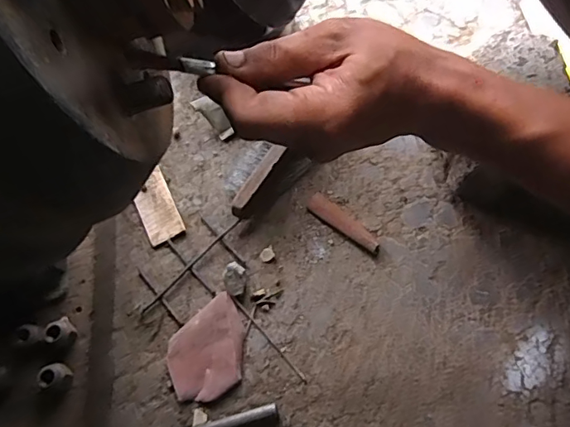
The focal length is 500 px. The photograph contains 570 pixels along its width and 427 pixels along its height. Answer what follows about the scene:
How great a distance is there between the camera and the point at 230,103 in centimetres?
25.8

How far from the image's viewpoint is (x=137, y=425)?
53.8cm

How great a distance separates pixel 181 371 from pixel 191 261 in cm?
12.5

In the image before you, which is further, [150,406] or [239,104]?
[150,406]

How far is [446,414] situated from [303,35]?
1.331ft

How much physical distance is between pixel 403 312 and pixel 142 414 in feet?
0.973

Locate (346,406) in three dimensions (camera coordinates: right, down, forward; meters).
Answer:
(0.065, 0.201, 0.513)

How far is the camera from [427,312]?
0.536 meters

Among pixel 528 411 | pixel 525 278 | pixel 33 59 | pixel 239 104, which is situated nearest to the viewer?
pixel 33 59

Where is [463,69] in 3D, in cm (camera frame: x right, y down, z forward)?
(10.4, -8.4, 28.0)

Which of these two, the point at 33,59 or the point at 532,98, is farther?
the point at 532,98

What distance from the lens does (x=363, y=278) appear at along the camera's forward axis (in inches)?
22.24

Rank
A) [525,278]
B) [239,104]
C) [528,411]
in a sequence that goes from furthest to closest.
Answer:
[525,278]
[528,411]
[239,104]

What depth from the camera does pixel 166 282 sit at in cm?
60.0

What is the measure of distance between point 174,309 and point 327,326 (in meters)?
0.176

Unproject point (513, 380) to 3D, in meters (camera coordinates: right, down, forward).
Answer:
(0.237, 0.173, 0.492)

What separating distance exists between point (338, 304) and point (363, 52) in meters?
0.352

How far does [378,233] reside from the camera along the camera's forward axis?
58.1cm

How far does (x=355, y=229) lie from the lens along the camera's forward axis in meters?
0.589

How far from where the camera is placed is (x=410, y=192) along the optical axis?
594mm

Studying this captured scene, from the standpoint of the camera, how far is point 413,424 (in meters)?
0.495

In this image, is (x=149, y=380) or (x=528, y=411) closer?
(x=528, y=411)

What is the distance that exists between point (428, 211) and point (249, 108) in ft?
1.250
